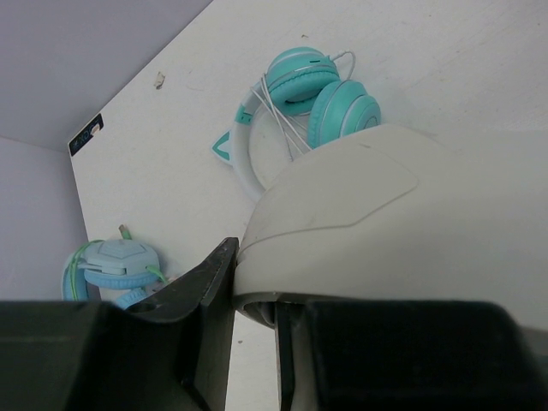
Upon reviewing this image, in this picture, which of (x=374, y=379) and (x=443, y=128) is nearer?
(x=374, y=379)

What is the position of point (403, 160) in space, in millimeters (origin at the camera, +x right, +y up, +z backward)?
(29, 10, -72)

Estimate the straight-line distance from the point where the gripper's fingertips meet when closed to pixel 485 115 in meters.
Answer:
0.305

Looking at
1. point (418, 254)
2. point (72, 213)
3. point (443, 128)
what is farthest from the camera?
point (72, 213)

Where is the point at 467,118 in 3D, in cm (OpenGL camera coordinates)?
(20.2, 9.1, -33.6)

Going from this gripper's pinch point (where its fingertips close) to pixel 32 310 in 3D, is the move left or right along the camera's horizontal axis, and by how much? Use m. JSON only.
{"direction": "left", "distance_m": 0.018}

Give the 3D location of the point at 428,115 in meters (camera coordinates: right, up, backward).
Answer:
(0.171, 0.099, -0.355)

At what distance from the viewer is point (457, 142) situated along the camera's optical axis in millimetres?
69

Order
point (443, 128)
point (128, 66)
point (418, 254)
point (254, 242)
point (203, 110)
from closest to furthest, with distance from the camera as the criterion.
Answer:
point (418, 254), point (254, 242), point (443, 128), point (203, 110), point (128, 66)

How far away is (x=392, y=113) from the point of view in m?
0.373

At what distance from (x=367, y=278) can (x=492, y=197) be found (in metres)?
0.027

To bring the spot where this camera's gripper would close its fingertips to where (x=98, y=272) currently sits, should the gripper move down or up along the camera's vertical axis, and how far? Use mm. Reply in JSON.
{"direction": "down", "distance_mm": 70}

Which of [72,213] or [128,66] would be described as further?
[72,213]

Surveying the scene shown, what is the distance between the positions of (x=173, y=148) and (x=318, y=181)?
1.598 feet

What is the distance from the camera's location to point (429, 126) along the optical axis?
13.88 inches

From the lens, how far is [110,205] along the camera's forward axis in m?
0.597

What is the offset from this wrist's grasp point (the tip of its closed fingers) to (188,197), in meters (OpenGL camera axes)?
(-0.113, 0.034, -0.358)

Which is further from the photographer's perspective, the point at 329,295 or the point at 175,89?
the point at 175,89

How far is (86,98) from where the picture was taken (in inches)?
23.98

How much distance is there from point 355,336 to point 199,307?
1.92 inches

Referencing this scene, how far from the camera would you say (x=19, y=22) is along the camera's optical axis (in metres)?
0.458

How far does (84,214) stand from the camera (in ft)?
2.078

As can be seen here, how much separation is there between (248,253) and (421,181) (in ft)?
0.167

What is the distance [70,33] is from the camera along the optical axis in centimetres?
49.6

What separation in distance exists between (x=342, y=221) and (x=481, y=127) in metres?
0.333

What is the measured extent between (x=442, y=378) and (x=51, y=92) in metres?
0.700

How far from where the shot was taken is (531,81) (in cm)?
31.3
